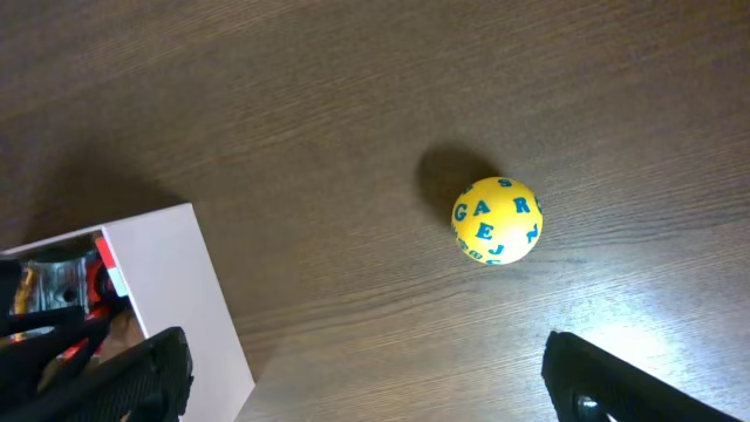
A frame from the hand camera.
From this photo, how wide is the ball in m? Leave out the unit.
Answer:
0.06
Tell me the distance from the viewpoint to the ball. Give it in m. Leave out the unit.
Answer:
0.26
